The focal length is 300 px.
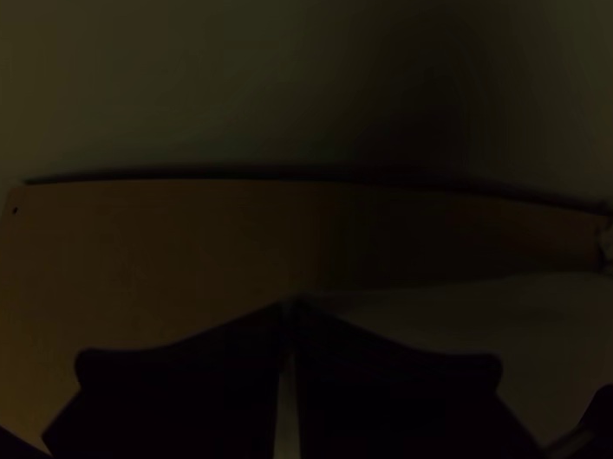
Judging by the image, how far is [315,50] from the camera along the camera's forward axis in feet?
0.472

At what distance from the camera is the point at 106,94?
0.149 metres

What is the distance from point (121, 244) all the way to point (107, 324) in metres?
0.059

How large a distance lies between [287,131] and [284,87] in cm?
4.2

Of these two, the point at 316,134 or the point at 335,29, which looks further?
the point at 316,134

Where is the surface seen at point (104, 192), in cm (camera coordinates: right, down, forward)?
(-16.3, -3.0, 20.2)

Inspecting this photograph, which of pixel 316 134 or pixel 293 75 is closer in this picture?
pixel 293 75

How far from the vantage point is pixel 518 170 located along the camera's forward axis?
256mm

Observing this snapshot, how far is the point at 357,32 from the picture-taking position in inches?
5.23

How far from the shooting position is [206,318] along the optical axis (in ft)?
0.582

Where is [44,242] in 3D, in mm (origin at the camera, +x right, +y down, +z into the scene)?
(-215, 10, 177)

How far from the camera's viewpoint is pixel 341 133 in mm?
212

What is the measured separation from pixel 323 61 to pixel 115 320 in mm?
211

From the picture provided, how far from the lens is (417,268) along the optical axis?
0.209 m

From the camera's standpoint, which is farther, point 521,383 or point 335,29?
point 521,383

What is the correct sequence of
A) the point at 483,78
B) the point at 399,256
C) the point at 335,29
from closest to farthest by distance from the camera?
the point at 335,29 < the point at 483,78 < the point at 399,256

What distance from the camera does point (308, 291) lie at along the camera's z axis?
193mm

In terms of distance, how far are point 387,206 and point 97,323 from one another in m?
0.231

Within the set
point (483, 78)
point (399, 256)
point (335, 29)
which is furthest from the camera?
point (399, 256)

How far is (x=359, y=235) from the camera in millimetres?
213

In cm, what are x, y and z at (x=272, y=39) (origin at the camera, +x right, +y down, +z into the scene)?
(-1.6, -10.1, 13.5)

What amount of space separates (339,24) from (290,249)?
14.4 centimetres

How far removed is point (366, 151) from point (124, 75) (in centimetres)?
18.5
